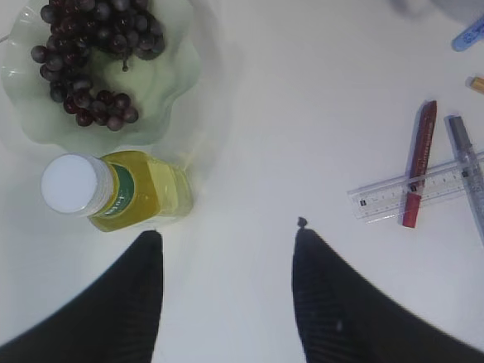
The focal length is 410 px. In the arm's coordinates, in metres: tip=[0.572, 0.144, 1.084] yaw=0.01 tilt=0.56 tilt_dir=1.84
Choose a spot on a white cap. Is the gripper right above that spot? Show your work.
White cap: at (107, 196)
Spot straight below the gripper: (270, 232)
Error right in the picture: about -0.100 m
Error up in the picture: about 0.027 m
Picture right, in the arm's axes = (cos(yaw), sin(yaw)) = (cos(0.01), sin(0.01)) = (1.000, 0.010)
Picture up, in the arm's axes = (-sin(yaw), cos(yaw)) = (-0.010, 1.000)
Move = error right * picture right + error up * picture up = -0.100 * (1.000, 0.010) + 0.027 * (-0.010, 1.000) = (-0.100, 0.026) m
New position = tip + move = (0.572, 0.144) + (-0.100, 0.026) = (0.472, 0.170) m
Length of the move = sqrt((-0.100)^2 + 0.026^2) = 0.103 m
Lined up (within 0.02 m)? 0.103 >= 0.02, so no
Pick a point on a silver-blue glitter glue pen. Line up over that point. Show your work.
Silver-blue glitter glue pen: at (467, 162)
Spot straight below the gripper: (270, 232)
Error right in the picture: about 0.194 m
Error up in the picture: about 0.072 m
Picture right, in the arm's axes = (cos(yaw), sin(yaw)) = (cos(0.01), sin(0.01)) = (1.000, 0.010)
Picture up, in the arm's axes = (-sin(yaw), cos(yaw)) = (-0.010, 1.000)
Move = error right * picture right + error up * picture up = 0.194 * (1.000, 0.010) + 0.072 * (-0.010, 1.000) = (0.193, 0.074) m
New position = tip + move = (0.572, 0.144) + (0.193, 0.074) = (0.765, 0.218) m
Length of the move = sqrt(0.193^2 + 0.074^2) = 0.207 m
Already lined up (within 0.02 m)? 0.207 >= 0.02, so no
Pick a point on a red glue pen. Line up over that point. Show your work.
Red glue pen: at (418, 162)
Spot straight below the gripper: (270, 232)
Error right in the picture: about 0.149 m
Error up in the picture: about 0.073 m
Picture right, in the arm's axes = (cos(yaw), sin(yaw)) = (cos(0.01), sin(0.01)) = (1.000, 0.010)
Picture up, in the arm's axes = (-sin(yaw), cos(yaw)) = (-0.010, 1.000)
Move = error right * picture right + error up * picture up = 0.149 * (1.000, 0.010) + 0.073 * (-0.010, 1.000) = (0.148, 0.074) m
New position = tip + move = (0.572, 0.144) + (0.148, 0.074) = (0.720, 0.218) m
Length of the move = sqrt(0.148^2 + 0.074^2) = 0.165 m
Already lined up (within 0.02 m)? 0.165 >= 0.02, so no
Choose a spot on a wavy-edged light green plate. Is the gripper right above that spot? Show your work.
Wavy-edged light green plate: at (186, 66)
Spot straight below the gripper: (270, 232)
Error right in the picture: about -0.086 m
Error up in the picture: about 0.174 m
Picture right, in the arm's axes = (cos(yaw), sin(yaw)) = (cos(0.01), sin(0.01)) = (1.000, 0.010)
Picture up, in the arm's axes = (-sin(yaw), cos(yaw)) = (-0.010, 1.000)
Move = error right * picture right + error up * picture up = -0.086 * (1.000, 0.010) + 0.174 * (-0.010, 1.000) = (-0.088, 0.173) m
New position = tip + move = (0.572, 0.144) + (-0.088, 0.173) = (0.484, 0.317) m
Length of the move = sqrt((-0.088)^2 + 0.173^2) = 0.194 m
Lined up (within 0.02 m)? 0.194 >= 0.02, so no
